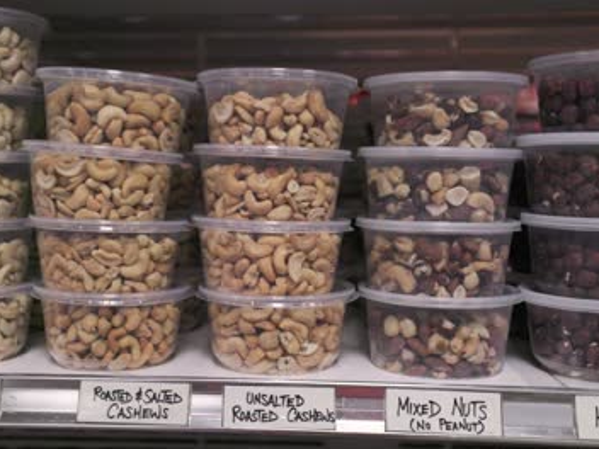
How distant is the spot at 596,125 from the container rim at 441,301? -> 6.6 inches
How far would I have to move to get from the white label tag at 443,412 to the plastic container at 438,182 in a straight line? -> 6.5 inches
What's the depth of the plastic container at 438,182 in this frame? -> 29.2 inches
